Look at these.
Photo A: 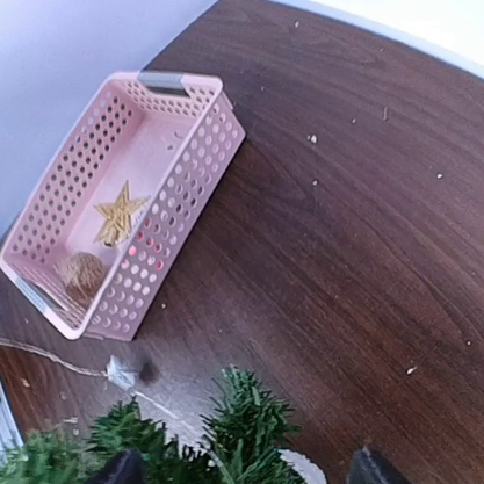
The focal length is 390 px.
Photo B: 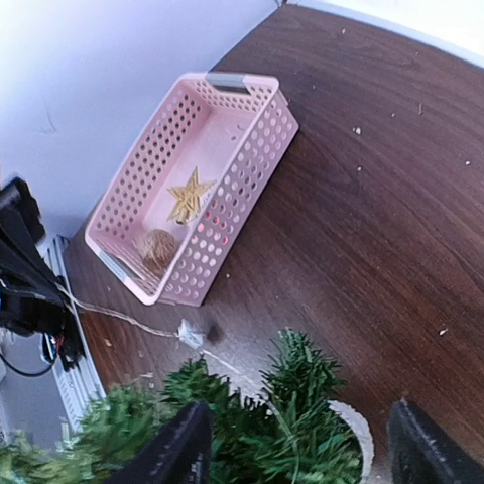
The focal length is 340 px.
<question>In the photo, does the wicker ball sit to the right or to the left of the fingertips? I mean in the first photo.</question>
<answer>Left.</answer>
